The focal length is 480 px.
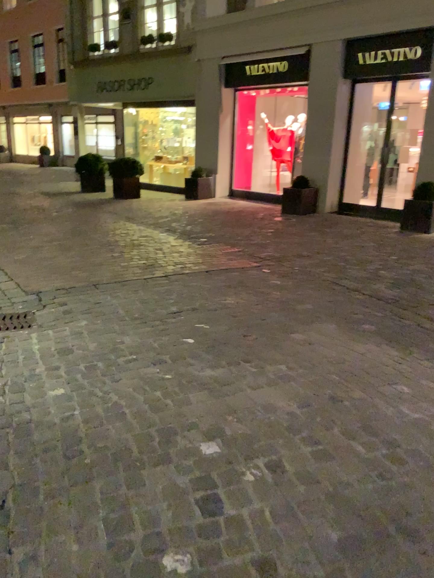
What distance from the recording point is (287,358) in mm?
2959

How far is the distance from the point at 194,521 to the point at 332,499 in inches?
20.4

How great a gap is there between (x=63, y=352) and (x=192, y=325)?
0.92 meters

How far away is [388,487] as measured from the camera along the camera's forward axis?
1.85 metres

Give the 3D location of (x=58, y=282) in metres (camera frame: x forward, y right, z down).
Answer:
(4.41, -1.45, 0.00)

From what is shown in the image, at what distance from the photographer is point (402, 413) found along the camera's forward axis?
240 cm

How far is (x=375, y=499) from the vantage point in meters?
1.78

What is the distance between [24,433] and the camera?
2.17 meters

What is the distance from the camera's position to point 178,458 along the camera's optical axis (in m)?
2.01

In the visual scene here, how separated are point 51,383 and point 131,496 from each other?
3.37 ft

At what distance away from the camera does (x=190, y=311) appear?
374 cm

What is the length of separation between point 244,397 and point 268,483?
2.16ft

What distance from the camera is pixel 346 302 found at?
4.14m

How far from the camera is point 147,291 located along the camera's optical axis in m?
4.20

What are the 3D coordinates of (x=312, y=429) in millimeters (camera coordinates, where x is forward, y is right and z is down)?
(2219, 444, 679)

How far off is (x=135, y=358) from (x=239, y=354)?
2.11ft

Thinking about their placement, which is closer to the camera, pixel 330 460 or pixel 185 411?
pixel 330 460

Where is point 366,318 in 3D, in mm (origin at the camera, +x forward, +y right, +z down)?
(3783, 1186, 282)

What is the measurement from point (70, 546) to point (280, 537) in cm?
69
